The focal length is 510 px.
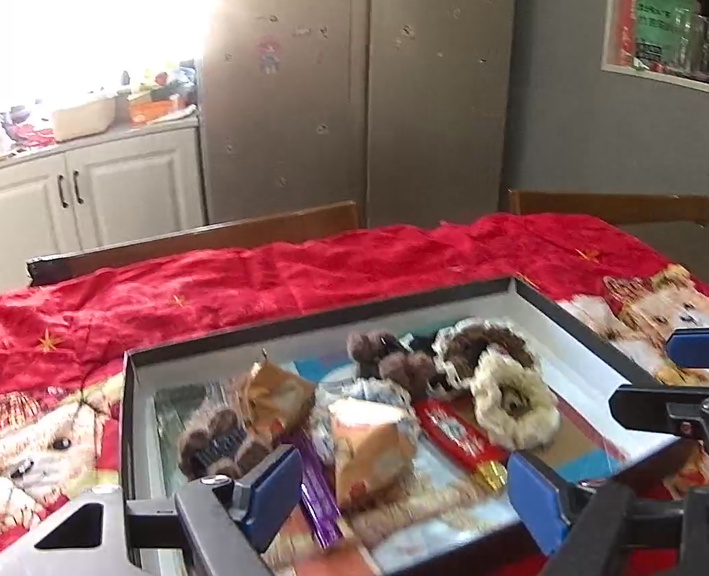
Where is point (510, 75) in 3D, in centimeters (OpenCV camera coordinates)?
(46.7, -67.6, 142.9)

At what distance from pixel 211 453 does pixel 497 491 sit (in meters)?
0.157

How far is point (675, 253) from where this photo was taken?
60.8cm

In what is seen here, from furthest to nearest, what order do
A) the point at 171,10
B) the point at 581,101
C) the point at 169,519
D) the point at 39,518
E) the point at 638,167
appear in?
the point at 171,10 > the point at 581,101 > the point at 638,167 > the point at 39,518 > the point at 169,519

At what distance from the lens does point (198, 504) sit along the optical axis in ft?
0.301

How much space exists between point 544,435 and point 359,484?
0.377 feet

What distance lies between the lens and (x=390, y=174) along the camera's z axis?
144.3 centimetres

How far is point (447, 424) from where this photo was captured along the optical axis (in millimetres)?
290

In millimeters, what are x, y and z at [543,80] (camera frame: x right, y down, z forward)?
(559, -650, 1377)

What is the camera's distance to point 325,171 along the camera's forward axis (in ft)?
4.536

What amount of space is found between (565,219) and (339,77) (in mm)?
861

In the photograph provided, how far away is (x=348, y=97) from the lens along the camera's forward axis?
131.4 centimetres

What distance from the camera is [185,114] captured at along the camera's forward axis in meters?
1.574

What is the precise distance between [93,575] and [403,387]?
249 millimetres

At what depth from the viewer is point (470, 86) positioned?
1.408 meters

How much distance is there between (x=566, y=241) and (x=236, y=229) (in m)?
0.426

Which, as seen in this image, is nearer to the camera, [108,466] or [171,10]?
[108,466]

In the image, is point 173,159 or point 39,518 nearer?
point 39,518

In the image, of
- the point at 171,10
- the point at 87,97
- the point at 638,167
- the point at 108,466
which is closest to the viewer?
the point at 108,466

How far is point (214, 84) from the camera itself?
3.907 feet

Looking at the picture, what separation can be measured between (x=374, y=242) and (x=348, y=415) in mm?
333

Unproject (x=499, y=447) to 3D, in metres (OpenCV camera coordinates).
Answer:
(0.083, 0.091, 0.270)

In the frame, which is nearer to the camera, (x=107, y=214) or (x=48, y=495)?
(x=48, y=495)
